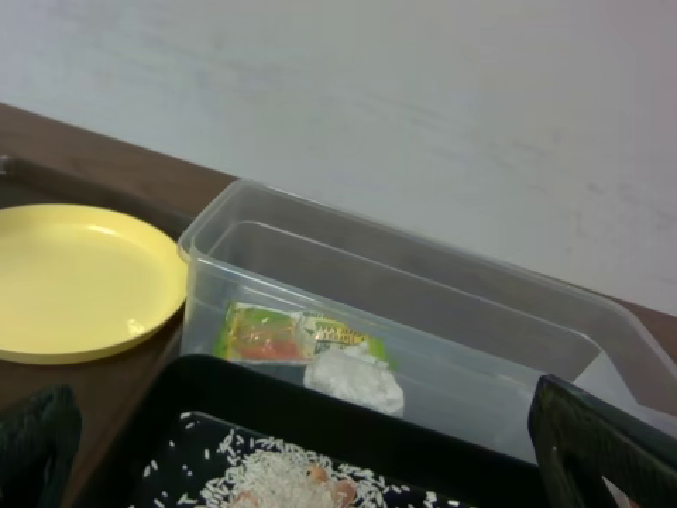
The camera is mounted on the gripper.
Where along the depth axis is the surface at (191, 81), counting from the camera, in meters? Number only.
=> 0.563
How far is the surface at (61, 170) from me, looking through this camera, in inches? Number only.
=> 19.2
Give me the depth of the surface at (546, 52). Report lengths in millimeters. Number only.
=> 524
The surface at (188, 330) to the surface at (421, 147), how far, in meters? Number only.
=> 0.399
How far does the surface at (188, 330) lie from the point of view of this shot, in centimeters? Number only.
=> 28.6
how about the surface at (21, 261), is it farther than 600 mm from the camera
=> No
